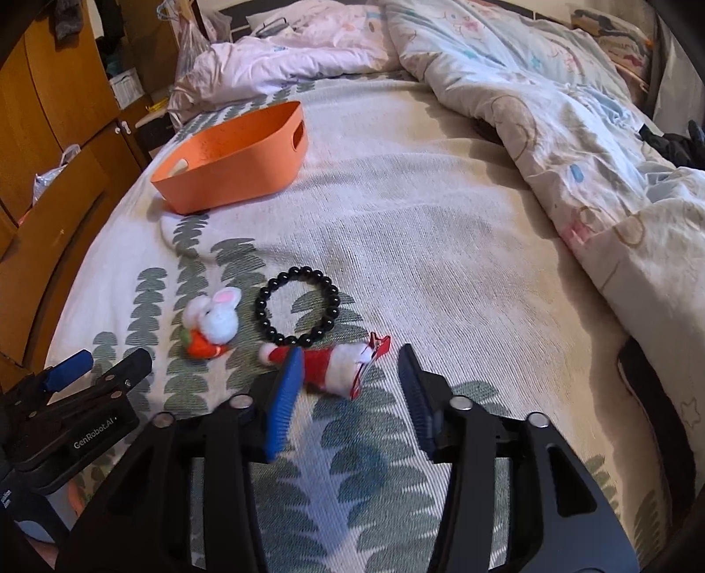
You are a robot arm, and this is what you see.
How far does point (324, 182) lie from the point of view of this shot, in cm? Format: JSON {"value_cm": 28.0}
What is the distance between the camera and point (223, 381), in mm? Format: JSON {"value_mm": 172}
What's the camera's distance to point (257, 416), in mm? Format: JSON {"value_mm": 74}
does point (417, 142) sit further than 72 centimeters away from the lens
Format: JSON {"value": false}
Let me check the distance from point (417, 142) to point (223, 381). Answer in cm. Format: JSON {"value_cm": 34.9}
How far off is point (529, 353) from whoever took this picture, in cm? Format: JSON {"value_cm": 15.2}
